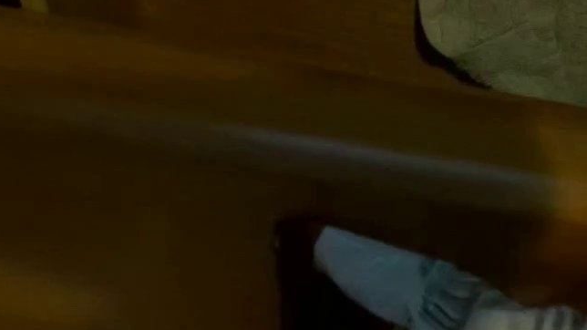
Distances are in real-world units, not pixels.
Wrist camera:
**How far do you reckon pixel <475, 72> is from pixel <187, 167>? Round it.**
0.27 metres.

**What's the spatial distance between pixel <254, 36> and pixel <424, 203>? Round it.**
0.27 metres.

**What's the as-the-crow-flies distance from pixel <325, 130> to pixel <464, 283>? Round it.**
0.05 metres.

